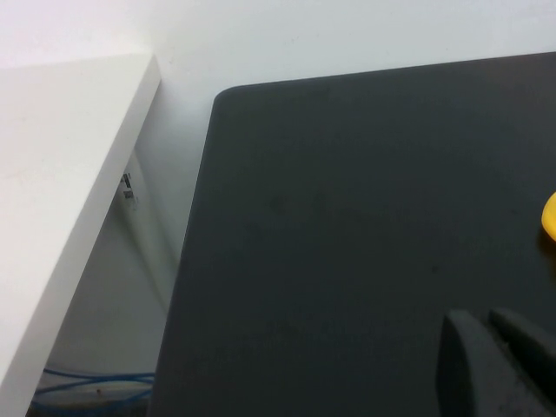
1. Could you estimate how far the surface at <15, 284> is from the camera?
roughly 38.6 centimetres
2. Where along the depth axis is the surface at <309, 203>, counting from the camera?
roughly 49.3 centimetres
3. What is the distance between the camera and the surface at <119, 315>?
roughly 101.6 centimetres
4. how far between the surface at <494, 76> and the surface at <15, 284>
roughly 55.9 centimetres
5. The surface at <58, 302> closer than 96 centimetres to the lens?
yes
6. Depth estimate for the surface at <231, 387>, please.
roughly 35.4 centimetres
